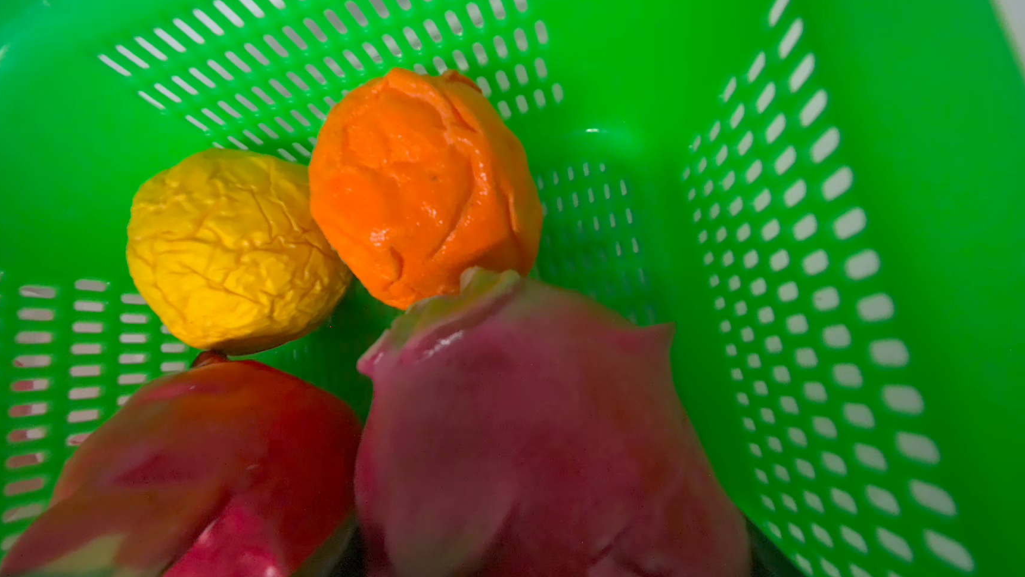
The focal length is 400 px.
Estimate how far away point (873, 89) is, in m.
0.064
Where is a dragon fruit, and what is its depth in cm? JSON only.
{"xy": [551, 522], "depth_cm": 6.4}
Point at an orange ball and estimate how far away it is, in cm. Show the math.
Location: (424, 194)
Opposite edges: (311, 213), (524, 153)
Size in the image = √((524 − 311)² + (213 − 153)²) = 221 px
Physical size ≈ 6.3 cm
Distance from the camera = focal length × physical size ÷ size in the image = 400 × 6.3 ÷ 221 = 11.4 cm
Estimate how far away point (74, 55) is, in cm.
11.8
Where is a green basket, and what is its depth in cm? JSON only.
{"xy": [770, 112], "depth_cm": 8.8}
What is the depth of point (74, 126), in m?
0.130
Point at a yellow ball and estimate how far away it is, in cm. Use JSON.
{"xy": [241, 276], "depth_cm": 12.7}
